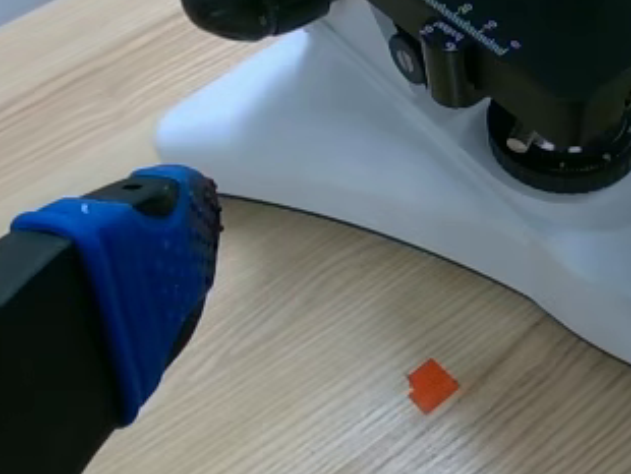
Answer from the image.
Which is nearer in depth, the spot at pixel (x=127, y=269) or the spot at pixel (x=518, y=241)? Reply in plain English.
Of the spot at pixel (x=518, y=241) and the spot at pixel (x=127, y=269), the one nearer the lens is the spot at pixel (x=127, y=269).
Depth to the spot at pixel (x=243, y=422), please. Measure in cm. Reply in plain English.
From where the picture was taken, the spot at pixel (x=243, y=422) is about 36.1cm away.
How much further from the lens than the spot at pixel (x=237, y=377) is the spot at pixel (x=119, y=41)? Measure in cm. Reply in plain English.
Behind the spot at pixel (x=237, y=377), at a greater camera distance, sits the spot at pixel (x=119, y=41), by 15.9cm.
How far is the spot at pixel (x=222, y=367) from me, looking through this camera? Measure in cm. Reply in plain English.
Measured from the camera, the spot at pixel (x=222, y=367) is 37.8cm away.
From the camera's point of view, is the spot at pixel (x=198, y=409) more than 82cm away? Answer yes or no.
no
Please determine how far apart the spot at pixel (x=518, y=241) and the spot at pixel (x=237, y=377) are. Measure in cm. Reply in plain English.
The direct distance between the spot at pixel (x=518, y=241) and the spot at pixel (x=237, y=377) works out to 14.3cm.
